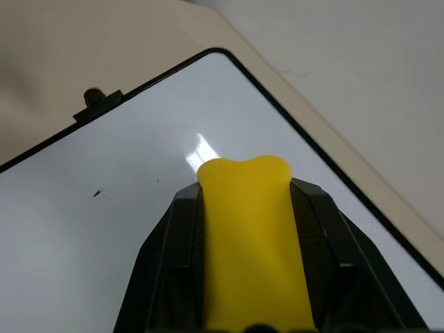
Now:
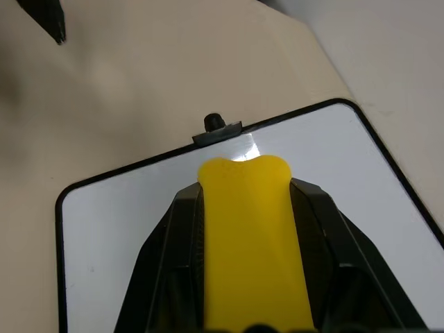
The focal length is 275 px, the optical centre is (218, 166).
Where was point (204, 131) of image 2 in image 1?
[85, 107]
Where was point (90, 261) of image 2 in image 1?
out of view
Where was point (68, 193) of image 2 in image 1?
out of view
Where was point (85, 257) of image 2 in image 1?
out of view
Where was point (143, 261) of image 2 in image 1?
on the gripper
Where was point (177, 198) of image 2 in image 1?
on the gripper
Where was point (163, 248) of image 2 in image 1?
on the gripper
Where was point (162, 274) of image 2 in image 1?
on the gripper
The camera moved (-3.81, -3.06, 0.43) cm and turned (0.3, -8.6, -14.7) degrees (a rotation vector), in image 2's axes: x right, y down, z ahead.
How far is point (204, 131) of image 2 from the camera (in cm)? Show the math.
In image 1: (85, 107)
Lens distortion: small
Corrected for the turn = (85, 107) rotated by (-0.3, 8.6, 14.7) degrees = (150, 87)
Shift in x = 150 - 204 = -54 px
Pixels from centre = 150 - 218 = -68 px
Depth = (focal length × move right - pixels from centre × move ahead) / shift = (275 × (-3.81) - (-68) × 0.43) / (-54) = (-1047.75 - (-29.24)) / (-54) = -1018.51 / (-54) = 18.9 cm
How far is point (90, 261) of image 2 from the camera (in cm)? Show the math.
In image 1: out of view, so can't triangulate
Depth ≈ 14.7 cm
